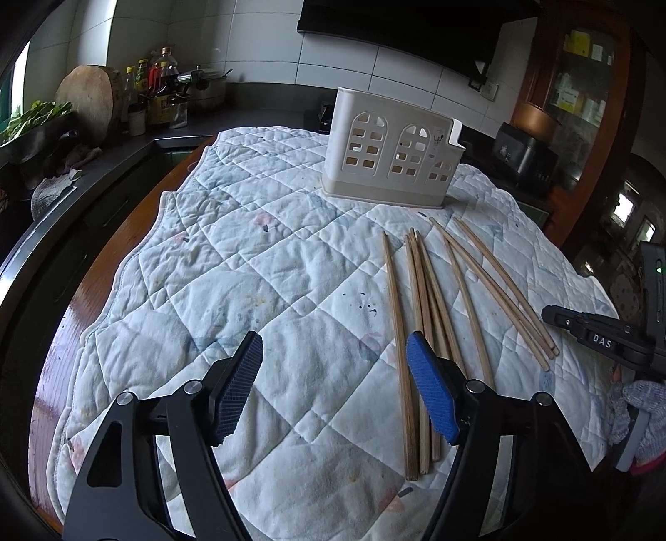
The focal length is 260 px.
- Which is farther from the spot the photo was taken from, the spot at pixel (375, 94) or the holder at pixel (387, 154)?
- the holder at pixel (387, 154)
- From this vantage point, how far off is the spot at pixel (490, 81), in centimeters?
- about 87.5 centimeters
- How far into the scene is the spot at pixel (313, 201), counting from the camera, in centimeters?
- about 31.0 centimeters
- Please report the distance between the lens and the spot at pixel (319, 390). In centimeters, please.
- about 14.7 centimeters
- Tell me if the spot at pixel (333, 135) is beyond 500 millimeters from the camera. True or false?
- false
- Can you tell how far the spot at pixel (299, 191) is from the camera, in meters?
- about 0.330 meters
